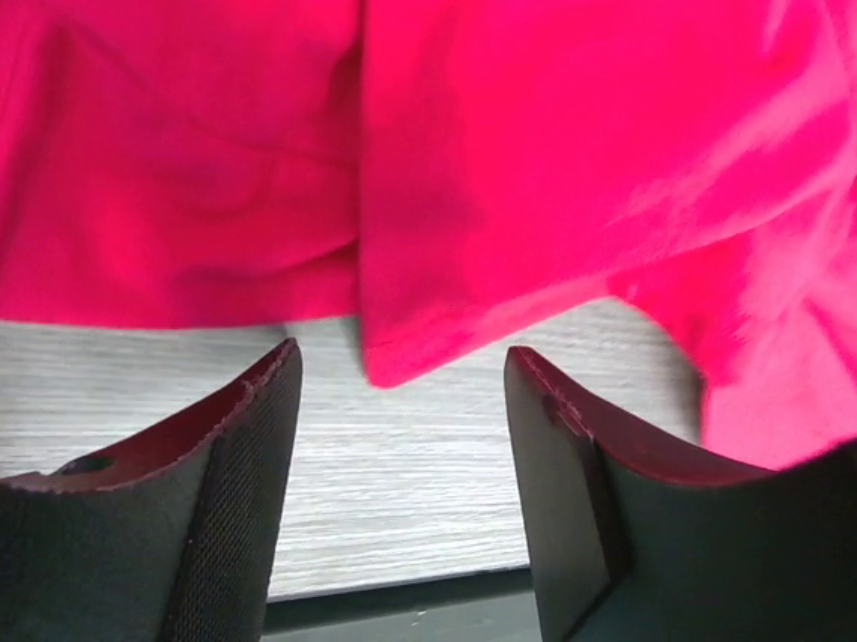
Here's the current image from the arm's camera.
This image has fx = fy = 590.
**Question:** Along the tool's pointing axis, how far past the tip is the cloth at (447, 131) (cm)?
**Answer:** 2.2

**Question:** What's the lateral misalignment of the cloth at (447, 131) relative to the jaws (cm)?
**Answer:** right by 0.9

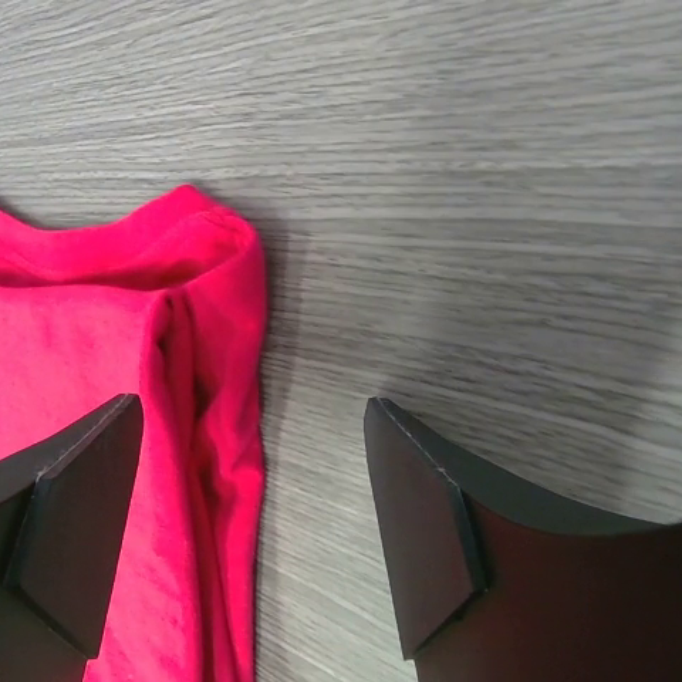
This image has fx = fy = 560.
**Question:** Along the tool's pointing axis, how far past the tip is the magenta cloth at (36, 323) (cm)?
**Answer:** 5.6

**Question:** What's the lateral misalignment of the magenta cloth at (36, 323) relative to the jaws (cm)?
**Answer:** left by 8.1

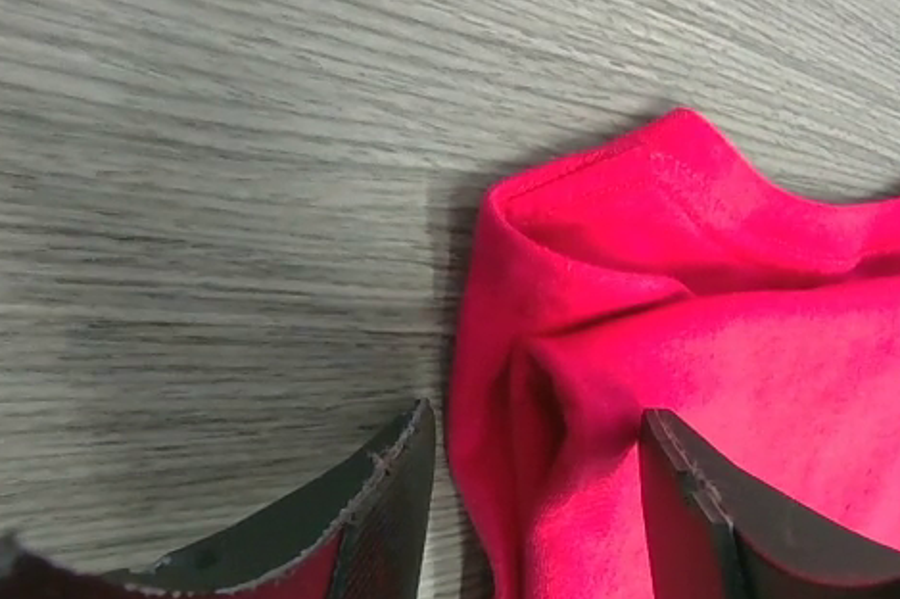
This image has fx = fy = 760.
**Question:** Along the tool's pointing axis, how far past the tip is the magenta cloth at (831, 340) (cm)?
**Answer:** 4.6

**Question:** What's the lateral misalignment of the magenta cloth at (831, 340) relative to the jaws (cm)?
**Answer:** right by 7.8

